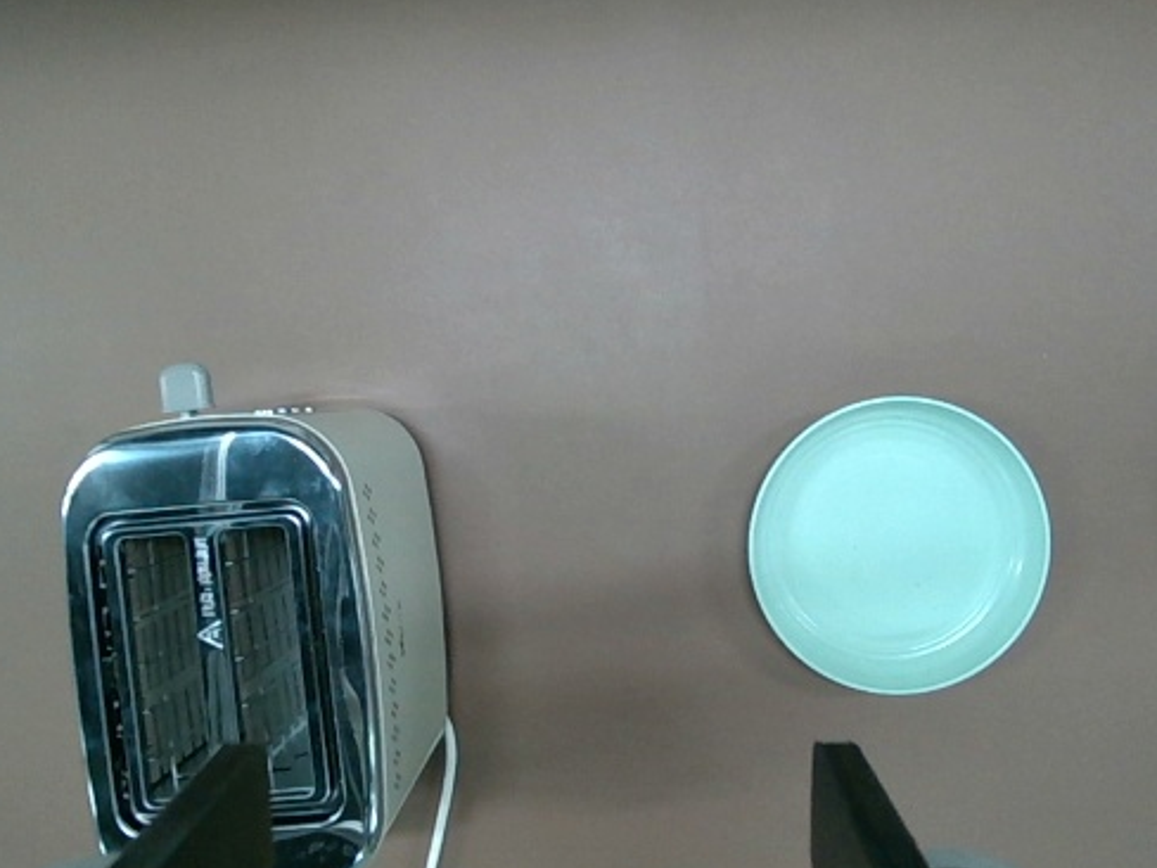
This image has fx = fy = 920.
Query: Of the right or left border of the picture, which does the toaster sit away from?
Result: right
Query: After exchanging the two side halves of this picture, would the right half contain the toaster?
Result: yes
Query: Would a small pan to the right move the mint-green plate located at column 902, row 546 closer to the edge of the picture?
Result: no
